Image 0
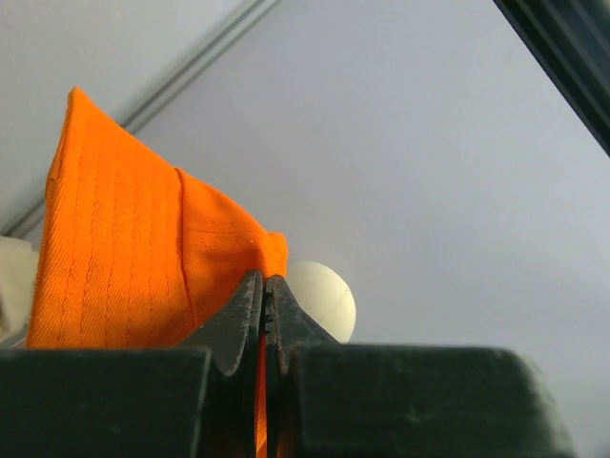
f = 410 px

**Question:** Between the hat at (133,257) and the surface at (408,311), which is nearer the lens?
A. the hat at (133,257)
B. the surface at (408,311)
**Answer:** A. the hat at (133,257)

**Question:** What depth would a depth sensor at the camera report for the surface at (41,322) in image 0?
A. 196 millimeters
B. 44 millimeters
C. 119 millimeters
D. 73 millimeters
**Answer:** C. 119 millimeters

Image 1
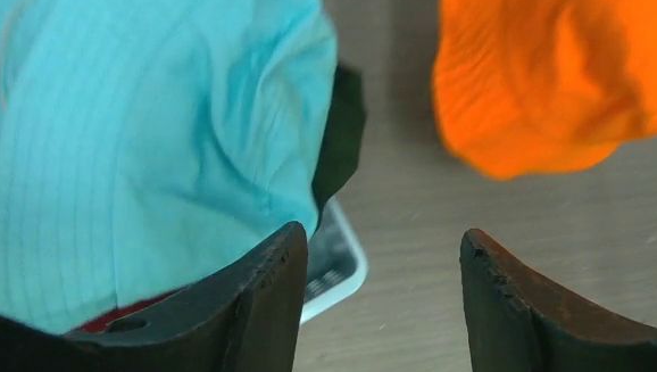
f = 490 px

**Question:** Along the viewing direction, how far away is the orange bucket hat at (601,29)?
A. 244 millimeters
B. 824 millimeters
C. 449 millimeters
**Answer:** A. 244 millimeters

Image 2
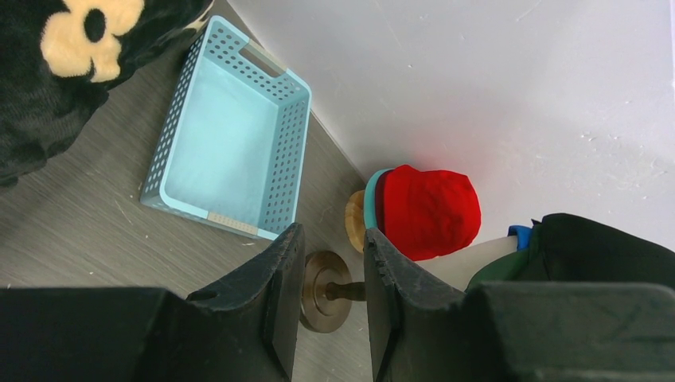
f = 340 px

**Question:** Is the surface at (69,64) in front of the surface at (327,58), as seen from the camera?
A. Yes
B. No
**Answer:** A. Yes

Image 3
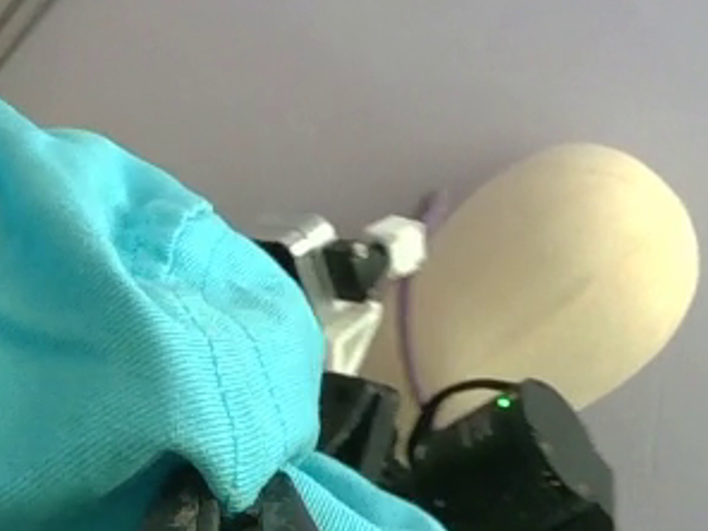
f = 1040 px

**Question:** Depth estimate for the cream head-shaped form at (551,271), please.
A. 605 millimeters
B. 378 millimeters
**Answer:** A. 605 millimeters

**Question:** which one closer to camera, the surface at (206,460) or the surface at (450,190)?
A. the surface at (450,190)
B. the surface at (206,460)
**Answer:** B. the surface at (206,460)

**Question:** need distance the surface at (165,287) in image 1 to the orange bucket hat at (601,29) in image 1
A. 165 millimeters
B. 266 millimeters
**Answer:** B. 266 millimeters

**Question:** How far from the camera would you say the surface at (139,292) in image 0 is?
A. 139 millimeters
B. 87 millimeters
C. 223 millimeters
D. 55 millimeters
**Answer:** A. 139 millimeters

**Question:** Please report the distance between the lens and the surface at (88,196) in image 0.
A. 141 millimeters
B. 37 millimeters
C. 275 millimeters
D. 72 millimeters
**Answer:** A. 141 millimeters

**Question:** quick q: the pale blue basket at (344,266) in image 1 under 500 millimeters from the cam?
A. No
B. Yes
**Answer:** B. Yes

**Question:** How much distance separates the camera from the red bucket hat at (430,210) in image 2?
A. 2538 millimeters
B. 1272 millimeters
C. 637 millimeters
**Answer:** C. 637 millimeters

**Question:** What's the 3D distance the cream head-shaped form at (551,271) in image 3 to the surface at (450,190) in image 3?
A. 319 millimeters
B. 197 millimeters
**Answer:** B. 197 millimeters

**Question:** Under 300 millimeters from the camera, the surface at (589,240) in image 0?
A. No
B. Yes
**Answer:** A. No

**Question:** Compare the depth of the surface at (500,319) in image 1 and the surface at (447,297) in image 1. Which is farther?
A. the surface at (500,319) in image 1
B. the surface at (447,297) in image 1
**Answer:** B. the surface at (447,297) in image 1

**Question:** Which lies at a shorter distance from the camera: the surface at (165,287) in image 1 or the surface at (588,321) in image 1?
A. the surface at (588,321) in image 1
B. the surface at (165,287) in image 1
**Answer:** A. the surface at (588,321) in image 1

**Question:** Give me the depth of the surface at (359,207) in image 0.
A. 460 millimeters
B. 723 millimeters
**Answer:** B. 723 millimeters

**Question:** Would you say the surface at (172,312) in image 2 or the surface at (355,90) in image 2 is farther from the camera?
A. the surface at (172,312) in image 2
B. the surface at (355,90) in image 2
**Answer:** B. the surface at (355,90) in image 2

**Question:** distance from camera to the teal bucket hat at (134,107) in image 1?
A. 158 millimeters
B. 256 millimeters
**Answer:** B. 256 millimeters

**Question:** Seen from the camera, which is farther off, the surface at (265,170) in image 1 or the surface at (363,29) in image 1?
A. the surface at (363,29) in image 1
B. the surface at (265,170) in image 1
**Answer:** A. the surface at (363,29) in image 1

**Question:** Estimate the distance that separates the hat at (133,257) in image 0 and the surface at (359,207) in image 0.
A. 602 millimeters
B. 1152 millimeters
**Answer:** A. 602 millimeters

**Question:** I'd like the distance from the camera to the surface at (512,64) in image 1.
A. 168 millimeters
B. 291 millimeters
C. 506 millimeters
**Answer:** B. 291 millimeters

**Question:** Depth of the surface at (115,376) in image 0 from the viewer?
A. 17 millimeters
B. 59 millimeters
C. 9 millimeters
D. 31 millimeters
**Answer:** D. 31 millimeters

